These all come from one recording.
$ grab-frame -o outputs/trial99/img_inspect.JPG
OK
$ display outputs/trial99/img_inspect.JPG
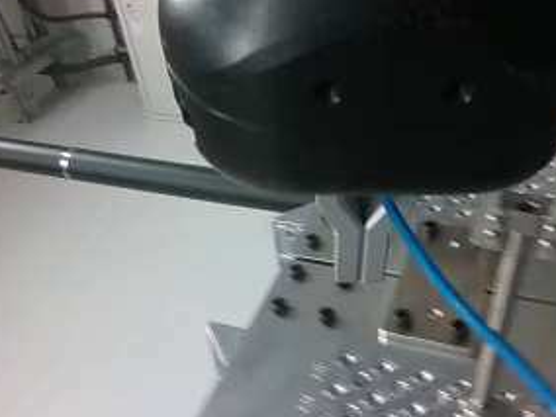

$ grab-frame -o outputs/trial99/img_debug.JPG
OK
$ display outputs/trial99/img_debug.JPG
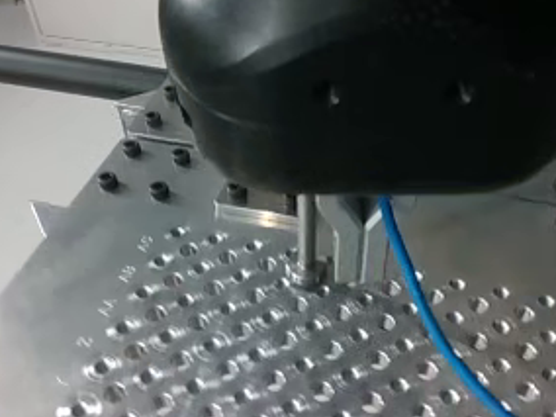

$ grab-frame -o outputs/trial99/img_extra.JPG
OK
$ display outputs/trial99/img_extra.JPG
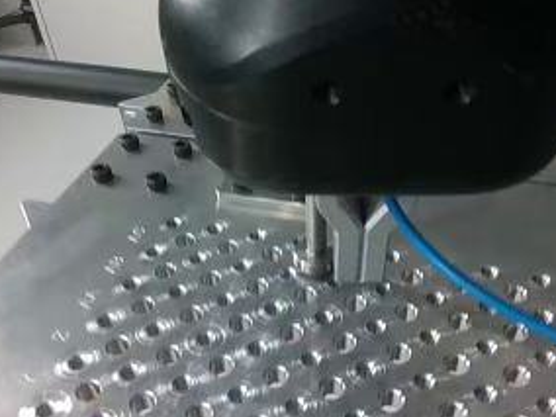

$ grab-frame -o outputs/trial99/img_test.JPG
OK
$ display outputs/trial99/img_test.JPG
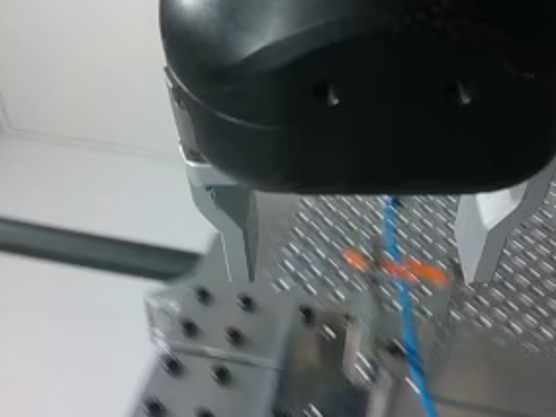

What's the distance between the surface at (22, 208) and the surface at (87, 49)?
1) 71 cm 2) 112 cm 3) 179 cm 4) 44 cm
4)

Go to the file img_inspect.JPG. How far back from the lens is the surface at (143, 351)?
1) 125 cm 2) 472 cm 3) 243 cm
1)

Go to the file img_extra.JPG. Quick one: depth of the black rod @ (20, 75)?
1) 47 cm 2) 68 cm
1)

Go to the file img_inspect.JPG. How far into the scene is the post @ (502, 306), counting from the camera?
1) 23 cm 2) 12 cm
1)

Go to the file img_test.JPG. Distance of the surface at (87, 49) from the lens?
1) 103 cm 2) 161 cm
2)

